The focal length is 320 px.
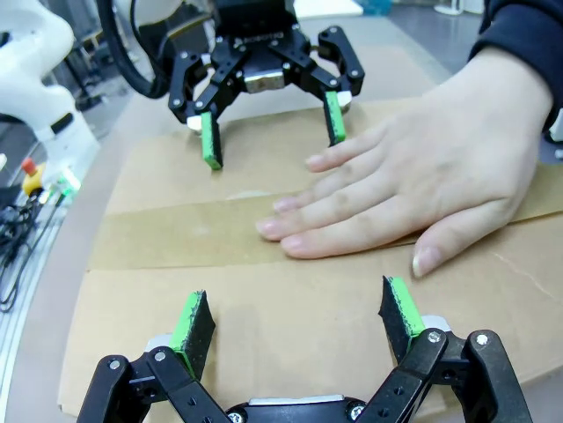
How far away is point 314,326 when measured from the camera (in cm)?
14.4

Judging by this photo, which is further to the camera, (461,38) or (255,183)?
(461,38)

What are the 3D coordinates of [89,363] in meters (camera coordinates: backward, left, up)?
(-0.137, 0.103, -0.077)

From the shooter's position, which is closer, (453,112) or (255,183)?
(453,112)

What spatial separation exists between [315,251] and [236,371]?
0.07 m

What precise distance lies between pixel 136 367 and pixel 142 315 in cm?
7.2

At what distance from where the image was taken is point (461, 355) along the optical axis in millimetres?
85

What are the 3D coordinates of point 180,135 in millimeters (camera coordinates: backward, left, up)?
(-269, 90, 73)

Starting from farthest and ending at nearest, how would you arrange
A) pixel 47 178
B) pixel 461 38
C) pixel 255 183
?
pixel 461 38, pixel 47 178, pixel 255 183

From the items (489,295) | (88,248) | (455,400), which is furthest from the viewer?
(88,248)

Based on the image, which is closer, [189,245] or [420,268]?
[420,268]

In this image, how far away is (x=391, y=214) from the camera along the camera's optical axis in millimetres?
156

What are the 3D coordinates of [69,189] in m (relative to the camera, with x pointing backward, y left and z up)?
(-0.587, 0.459, 0.062)

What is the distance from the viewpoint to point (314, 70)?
0.22 metres

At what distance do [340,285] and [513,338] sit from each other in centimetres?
9.1

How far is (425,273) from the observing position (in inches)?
5.86

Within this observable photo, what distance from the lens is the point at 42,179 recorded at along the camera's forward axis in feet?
1.99

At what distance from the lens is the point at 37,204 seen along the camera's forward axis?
62.6cm

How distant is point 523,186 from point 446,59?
2.52m

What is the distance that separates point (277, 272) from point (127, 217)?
0.393 feet

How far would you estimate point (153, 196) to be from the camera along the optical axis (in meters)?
0.22

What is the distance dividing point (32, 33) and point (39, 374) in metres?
0.59

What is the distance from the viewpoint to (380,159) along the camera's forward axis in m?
0.17
